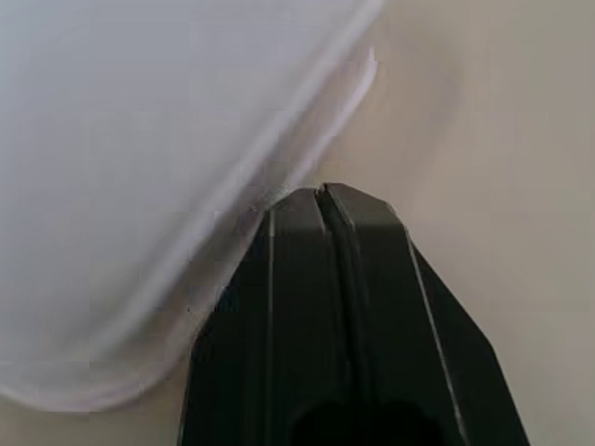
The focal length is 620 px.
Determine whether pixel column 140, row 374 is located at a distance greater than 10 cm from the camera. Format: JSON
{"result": false}
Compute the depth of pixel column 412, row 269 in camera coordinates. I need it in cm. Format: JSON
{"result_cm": 6.8}
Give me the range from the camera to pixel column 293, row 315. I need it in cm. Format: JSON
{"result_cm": 6.3}
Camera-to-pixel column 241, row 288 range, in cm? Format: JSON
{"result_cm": 6.7}
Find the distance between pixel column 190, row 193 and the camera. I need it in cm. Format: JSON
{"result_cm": 7.9}
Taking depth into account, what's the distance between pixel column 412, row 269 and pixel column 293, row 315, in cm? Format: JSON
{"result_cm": 1.5}
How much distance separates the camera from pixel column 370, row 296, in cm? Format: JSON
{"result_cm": 6.4}
